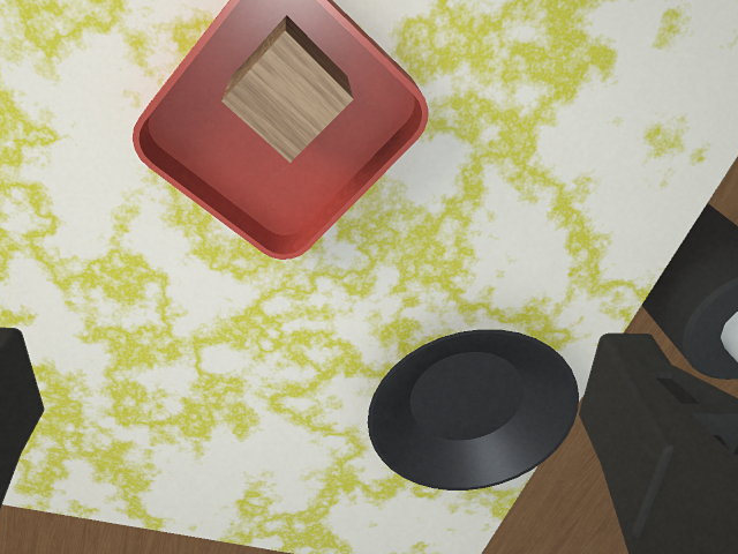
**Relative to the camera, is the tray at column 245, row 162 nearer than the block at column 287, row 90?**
No.

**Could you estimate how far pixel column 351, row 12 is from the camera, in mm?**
351

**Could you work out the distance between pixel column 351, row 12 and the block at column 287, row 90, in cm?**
6.6

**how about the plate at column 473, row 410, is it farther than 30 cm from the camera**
Yes.

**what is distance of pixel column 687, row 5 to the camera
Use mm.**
367

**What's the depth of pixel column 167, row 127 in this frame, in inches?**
14.5

